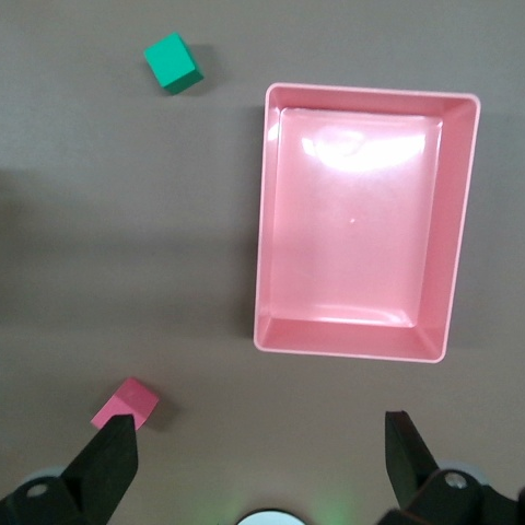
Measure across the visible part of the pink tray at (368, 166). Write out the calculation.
True span ≈ 32.5 cm
Opposite edges: (358, 356), (373, 90)
Span in pixels = sqrt((373 - 358)^2 + (356 - 90)^2) = 266 px
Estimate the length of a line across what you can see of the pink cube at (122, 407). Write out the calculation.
True span ≈ 5.9 cm
Opposite edges: (111, 398), (142, 424)
Span in pixels = sqrt((142 - 111)^2 + (424 - 398)^2) = 40 px
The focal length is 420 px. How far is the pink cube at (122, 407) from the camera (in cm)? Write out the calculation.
Depth = focal length * true span / span in pixels = 420 * 5.9 / 40 = 62.0 cm
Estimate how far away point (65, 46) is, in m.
0.569
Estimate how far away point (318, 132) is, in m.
0.580
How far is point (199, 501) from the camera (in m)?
0.704
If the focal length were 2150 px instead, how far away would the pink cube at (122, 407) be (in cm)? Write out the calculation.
Depth = focal length * true span / span in pixels = 2150 * 5.9 / 40 = 317.1 cm
